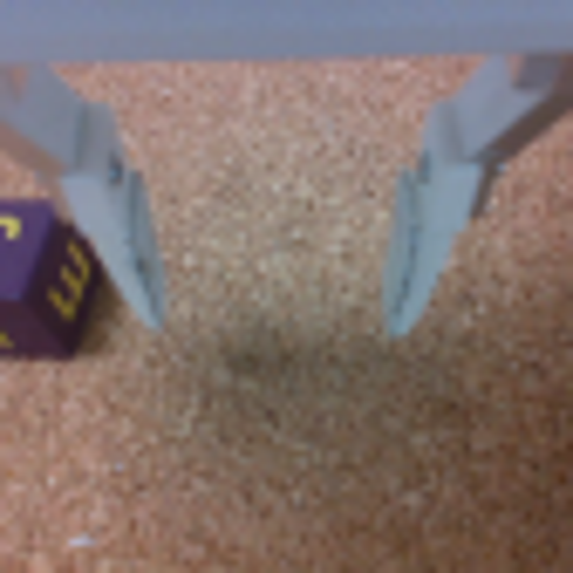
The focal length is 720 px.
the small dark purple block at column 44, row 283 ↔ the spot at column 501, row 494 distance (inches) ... 5.5
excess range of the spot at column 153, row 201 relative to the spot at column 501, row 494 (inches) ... 3.1
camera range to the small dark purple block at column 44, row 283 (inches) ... 8.3
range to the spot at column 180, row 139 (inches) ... 10.9
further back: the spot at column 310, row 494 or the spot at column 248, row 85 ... spot at column 248, row 85
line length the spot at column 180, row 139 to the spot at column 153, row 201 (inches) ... 1.2
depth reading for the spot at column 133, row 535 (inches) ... 7.5
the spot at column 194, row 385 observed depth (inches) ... 8.4
